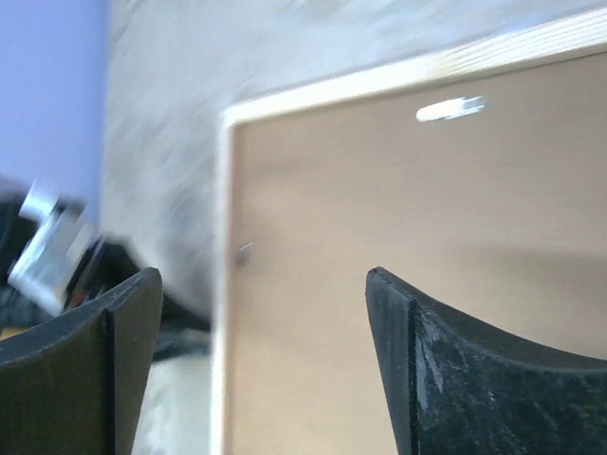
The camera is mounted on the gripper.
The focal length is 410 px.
The fingertips would draw level with the moulding at (223,284) after a forward move of twelve centimetres.
For alignment with the moulding at (223,284), the direction of travel is left.
